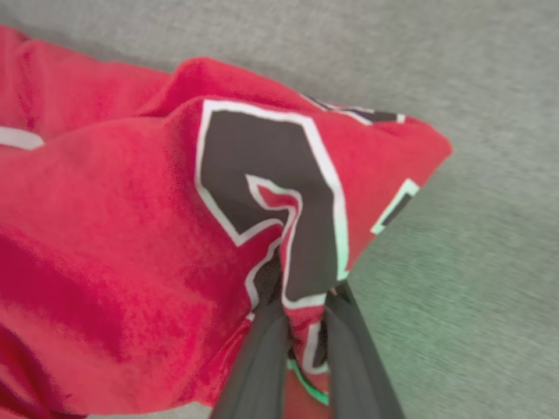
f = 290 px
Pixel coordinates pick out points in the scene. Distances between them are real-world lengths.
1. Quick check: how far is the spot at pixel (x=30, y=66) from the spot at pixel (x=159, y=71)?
5.9cm
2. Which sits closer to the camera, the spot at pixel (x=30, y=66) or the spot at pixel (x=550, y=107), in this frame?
the spot at pixel (x=550, y=107)
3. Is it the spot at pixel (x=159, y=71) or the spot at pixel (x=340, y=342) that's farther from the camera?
the spot at pixel (x=159, y=71)
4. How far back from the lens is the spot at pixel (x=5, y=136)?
12.6cm
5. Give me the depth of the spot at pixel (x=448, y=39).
10.0cm
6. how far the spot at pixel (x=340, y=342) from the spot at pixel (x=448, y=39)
11.2cm
